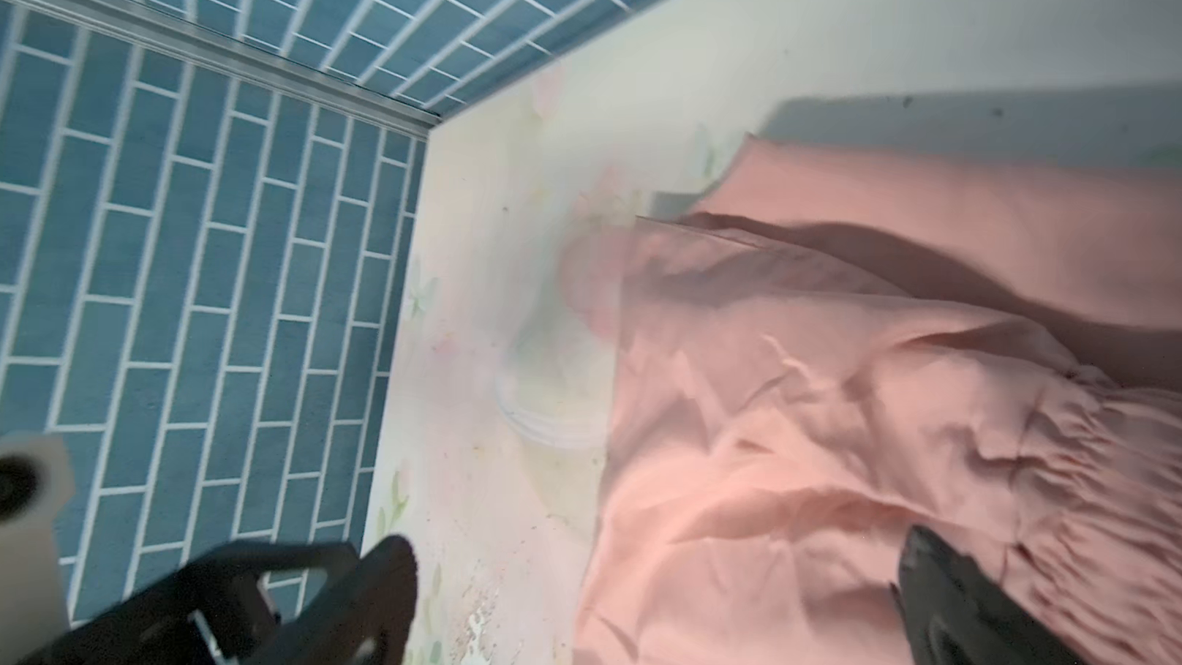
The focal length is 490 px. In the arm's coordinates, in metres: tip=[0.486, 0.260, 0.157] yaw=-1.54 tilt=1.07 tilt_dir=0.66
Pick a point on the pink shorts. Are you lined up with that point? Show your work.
Pink shorts: pixel (846, 423)
Spot straight below the gripper: (870, 505)
Gap right in the picture ≈ -0.003 m
Gap up in the picture ≈ 0.023 m
Picture right, in the arm's axes = (cos(yaw), sin(yaw)) = (cos(-1.54), sin(-1.54)) = (0.031, -1.000)
Picture up, in the arm's axes = (-sin(yaw), cos(yaw)) = (1.000, 0.031)
Move = gap right × picture right + gap up × picture up = -0.003 × (0.031, -1.000) + 0.023 × (1.000, 0.031) = (0.023, 0.004) m
Goal = tip + move = (0.486, 0.260) + (0.023, 0.004) = (0.509, 0.264) m
Length of the move = √(0.023² + 0.004²) = 0.023 m
Lined up (within 0.02 m)? 0.023 ≥ 0.02, so no
